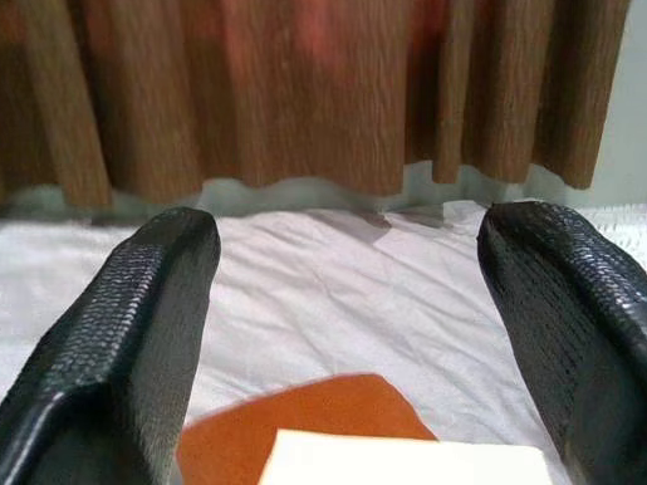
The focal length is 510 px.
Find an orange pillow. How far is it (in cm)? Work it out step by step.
Position in the image: (225, 447)
Edges: (179, 460), (408, 402)
Apparent size = sqrt((408 - 179)^2 + (460 - 402)^2) = 236 px
Actual size: about 22.3 cm
Distance from the camera = focal length * actual size / apparent size = 510 * 22.3 / 236 = 48.2 cm
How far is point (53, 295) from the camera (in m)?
0.75
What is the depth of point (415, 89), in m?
0.88
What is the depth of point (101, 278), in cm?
7.2
